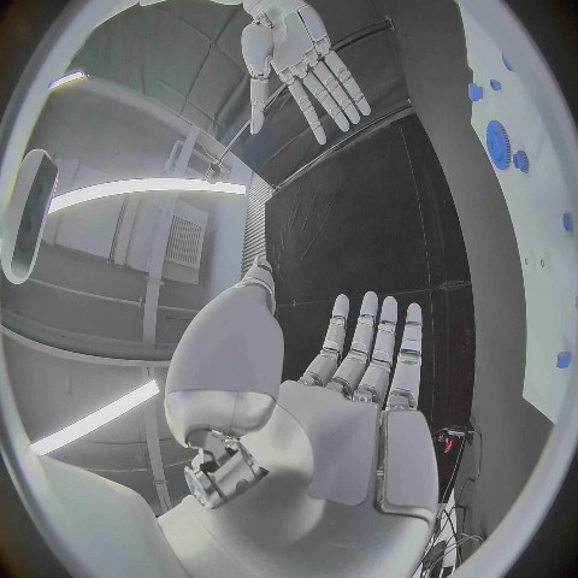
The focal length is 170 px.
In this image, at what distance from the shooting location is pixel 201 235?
2.112 meters

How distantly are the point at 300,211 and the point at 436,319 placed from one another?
3.387 ft

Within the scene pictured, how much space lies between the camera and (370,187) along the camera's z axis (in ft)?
2.539

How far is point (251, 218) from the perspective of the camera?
6.330 ft

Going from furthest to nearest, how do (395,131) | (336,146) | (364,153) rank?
(336,146) → (364,153) → (395,131)

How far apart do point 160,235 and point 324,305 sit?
1858 millimetres

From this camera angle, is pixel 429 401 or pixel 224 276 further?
pixel 224 276

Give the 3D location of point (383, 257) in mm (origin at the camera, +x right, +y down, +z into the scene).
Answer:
(452, -136, 733)

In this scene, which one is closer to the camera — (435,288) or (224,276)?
(435,288)

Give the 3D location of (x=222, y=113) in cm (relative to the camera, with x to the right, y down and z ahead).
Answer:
(-43.7, -89.6, 75.2)

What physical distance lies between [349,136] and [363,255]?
0.737 metres

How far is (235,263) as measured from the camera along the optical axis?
6.540ft

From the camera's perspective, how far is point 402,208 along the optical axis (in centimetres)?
64.4

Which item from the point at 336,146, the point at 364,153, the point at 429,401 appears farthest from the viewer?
the point at 336,146

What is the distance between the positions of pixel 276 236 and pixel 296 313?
588 mm

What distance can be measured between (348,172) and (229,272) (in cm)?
168.7

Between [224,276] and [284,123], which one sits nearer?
[284,123]

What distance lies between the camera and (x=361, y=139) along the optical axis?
0.796 m

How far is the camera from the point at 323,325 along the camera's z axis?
1006 mm

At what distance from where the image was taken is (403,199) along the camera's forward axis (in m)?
0.635

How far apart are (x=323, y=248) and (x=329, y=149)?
2.102 ft

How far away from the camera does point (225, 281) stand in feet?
6.819

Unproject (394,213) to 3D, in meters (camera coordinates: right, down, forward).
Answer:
(0.500, -0.304, 0.680)
